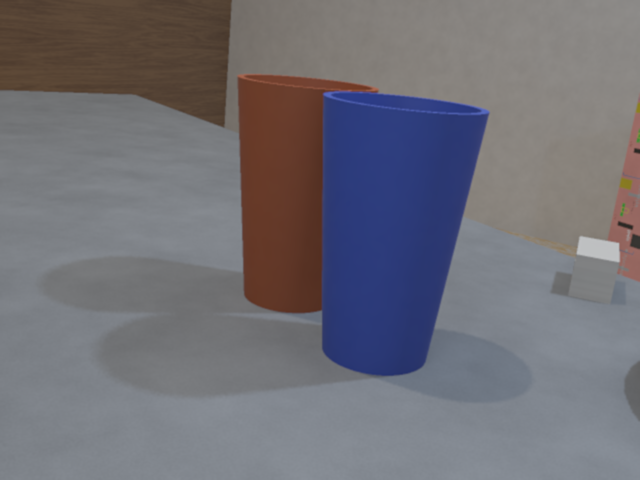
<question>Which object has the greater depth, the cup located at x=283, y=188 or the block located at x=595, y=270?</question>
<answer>block</answer>
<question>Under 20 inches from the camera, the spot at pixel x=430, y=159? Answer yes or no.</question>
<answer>Yes.</answer>
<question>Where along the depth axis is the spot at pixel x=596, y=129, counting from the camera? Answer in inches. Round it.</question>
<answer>129</answer>
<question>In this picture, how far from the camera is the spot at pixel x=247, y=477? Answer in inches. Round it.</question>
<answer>9</answer>
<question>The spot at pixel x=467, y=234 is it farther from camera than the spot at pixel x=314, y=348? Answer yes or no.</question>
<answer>Yes.</answer>
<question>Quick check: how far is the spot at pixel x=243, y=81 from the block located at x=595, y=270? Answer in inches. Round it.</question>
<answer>9</answer>
